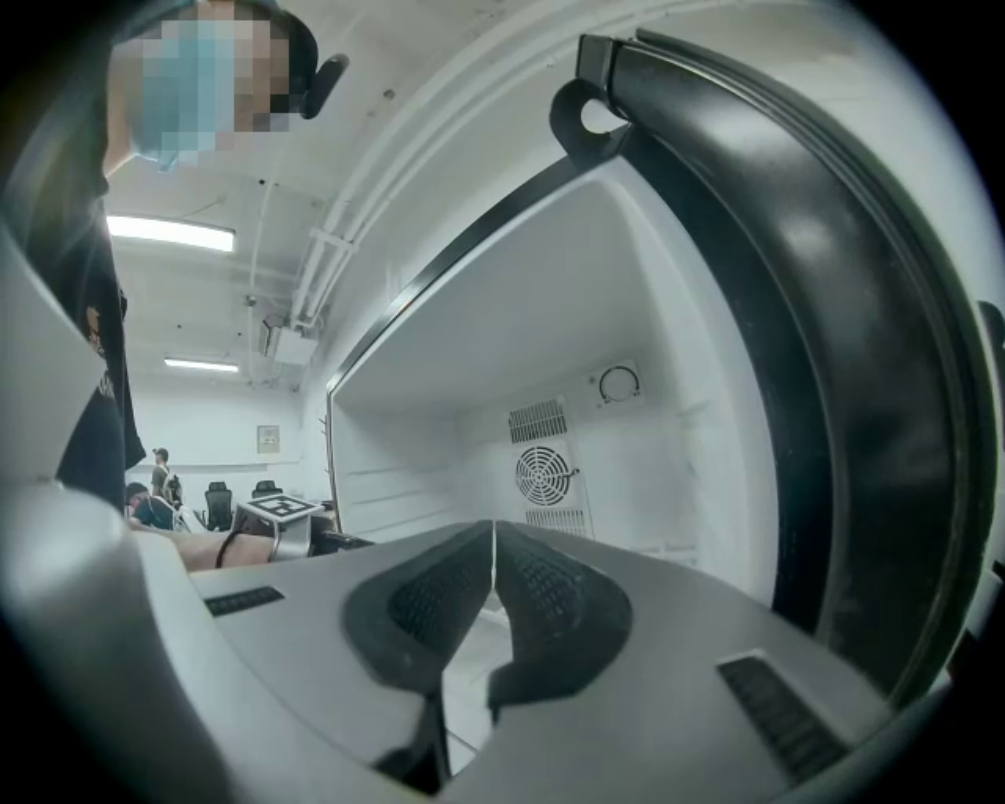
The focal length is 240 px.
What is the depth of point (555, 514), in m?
0.294
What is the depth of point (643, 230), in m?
0.077
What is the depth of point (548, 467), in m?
0.301
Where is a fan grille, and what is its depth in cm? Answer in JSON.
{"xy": [545, 473], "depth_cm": 30.2}
